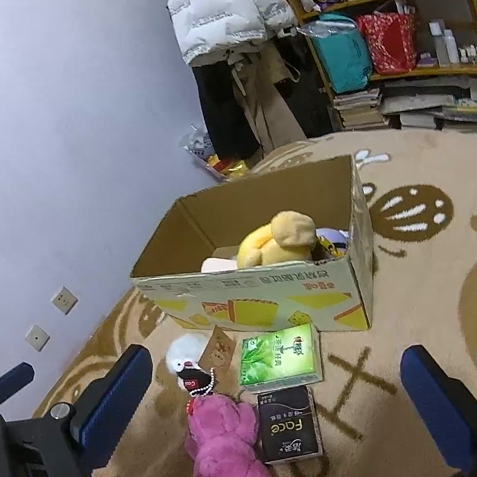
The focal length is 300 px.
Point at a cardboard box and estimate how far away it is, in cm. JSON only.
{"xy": [329, 295], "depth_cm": 24.1}
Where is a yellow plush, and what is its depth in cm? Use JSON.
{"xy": [289, 239], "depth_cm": 22.5}
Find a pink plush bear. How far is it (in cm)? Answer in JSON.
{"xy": [220, 442], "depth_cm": 20.8}
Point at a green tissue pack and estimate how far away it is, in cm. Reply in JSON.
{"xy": [278, 360], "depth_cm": 25.8}
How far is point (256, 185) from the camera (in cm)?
34.6
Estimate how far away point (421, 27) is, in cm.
78.3
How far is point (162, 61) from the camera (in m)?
1.073
